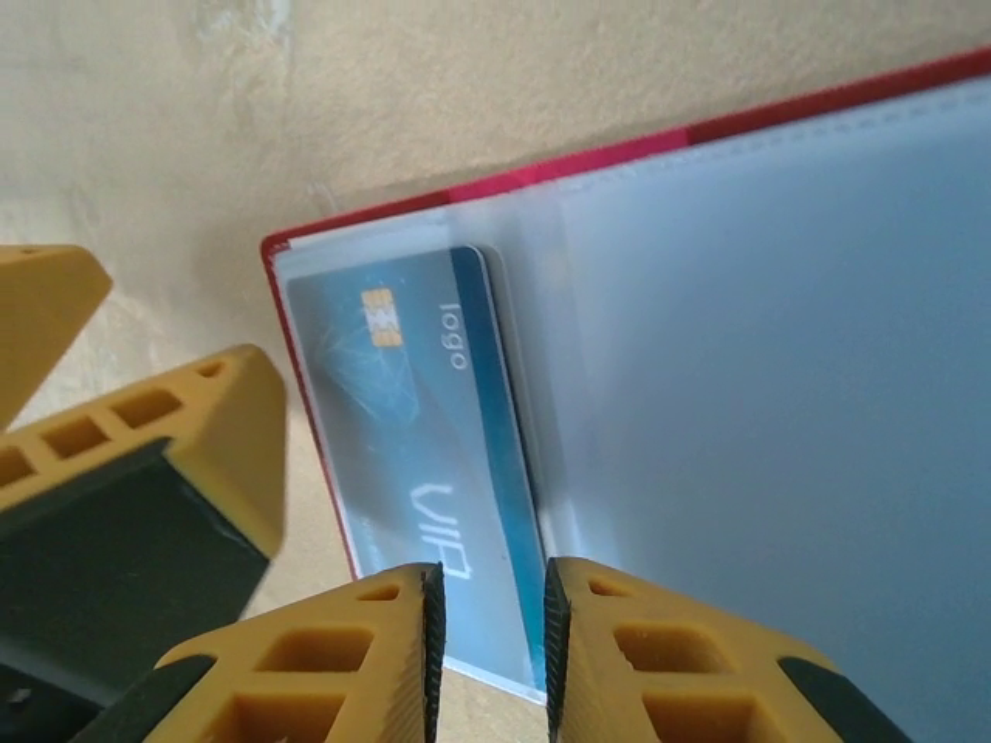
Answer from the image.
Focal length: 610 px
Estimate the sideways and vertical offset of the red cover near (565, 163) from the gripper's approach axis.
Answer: Right: 1.0 centimetres, then up: 5.9 centimetres
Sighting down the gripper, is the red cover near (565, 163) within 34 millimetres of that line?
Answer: No
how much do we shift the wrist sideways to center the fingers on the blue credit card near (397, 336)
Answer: Left: 1.9 centimetres
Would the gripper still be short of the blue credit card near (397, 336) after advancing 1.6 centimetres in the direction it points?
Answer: Yes
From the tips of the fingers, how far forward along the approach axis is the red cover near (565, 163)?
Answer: 2.8 centimetres
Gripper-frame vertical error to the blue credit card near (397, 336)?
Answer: Up: 2.6 centimetres
